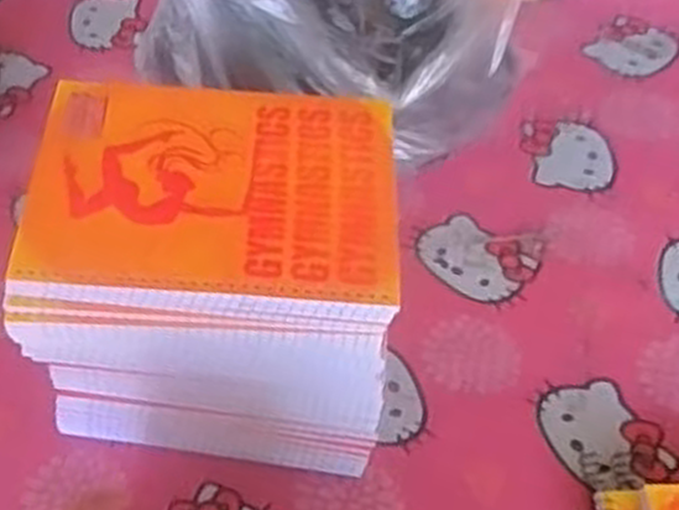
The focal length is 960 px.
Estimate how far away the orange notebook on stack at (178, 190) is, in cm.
52.6
